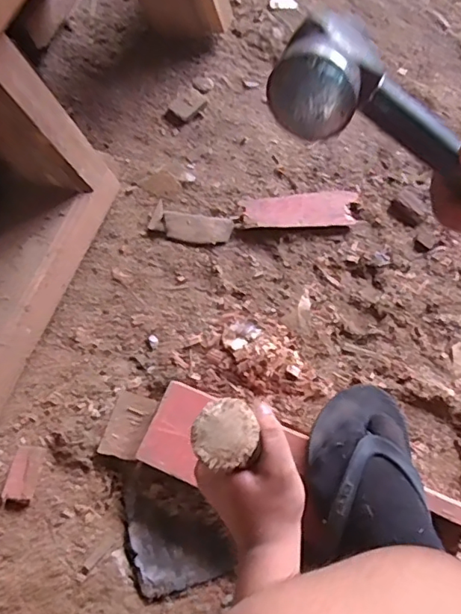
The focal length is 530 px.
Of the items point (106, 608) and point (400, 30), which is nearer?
point (106, 608)

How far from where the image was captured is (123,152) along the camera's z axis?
75.5cm

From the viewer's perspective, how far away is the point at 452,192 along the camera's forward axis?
231mm

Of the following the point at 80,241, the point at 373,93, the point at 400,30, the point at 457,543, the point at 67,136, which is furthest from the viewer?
the point at 400,30

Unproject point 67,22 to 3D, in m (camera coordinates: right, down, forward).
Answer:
(-0.248, -0.434, 0.819)

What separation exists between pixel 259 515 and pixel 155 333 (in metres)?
0.326

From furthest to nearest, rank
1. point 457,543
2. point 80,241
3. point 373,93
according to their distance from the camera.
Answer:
point 80,241, point 457,543, point 373,93

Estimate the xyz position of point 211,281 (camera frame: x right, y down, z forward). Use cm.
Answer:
(-2.5, -3.3, 69.7)

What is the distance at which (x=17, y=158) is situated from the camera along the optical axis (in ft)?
2.108

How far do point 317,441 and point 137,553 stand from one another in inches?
9.52

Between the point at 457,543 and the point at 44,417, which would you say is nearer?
the point at 457,543

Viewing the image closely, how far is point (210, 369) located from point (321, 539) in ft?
0.756

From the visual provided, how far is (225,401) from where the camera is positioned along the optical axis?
0.370 metres

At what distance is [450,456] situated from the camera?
2.035ft

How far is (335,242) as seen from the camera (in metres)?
0.712

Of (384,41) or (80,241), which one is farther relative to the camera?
(384,41)

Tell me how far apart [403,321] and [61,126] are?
1.542 ft

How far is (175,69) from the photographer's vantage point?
796mm

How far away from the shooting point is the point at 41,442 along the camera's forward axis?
25.18 inches

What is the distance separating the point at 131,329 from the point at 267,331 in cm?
17.3

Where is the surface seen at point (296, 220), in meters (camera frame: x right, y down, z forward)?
(0.088, -0.116, 0.717)

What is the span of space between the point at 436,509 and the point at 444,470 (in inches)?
2.75

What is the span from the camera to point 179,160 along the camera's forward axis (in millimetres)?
754
